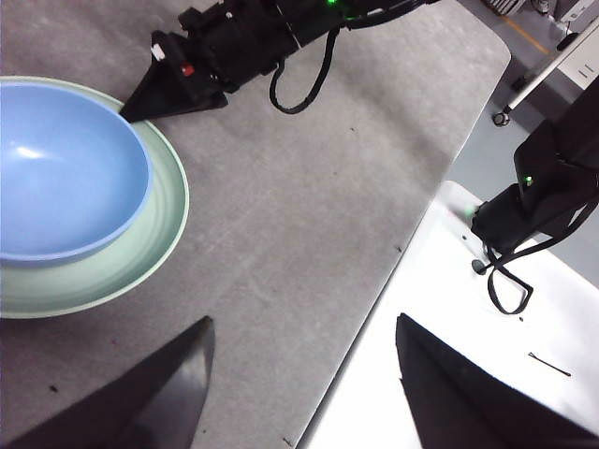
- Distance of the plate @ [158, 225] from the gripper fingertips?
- roughly 243 mm
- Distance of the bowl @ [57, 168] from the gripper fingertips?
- roughly 281 mm
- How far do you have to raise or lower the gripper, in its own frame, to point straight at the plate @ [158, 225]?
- down by 46 mm
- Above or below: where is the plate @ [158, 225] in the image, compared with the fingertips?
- above
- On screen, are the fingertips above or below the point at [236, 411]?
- above
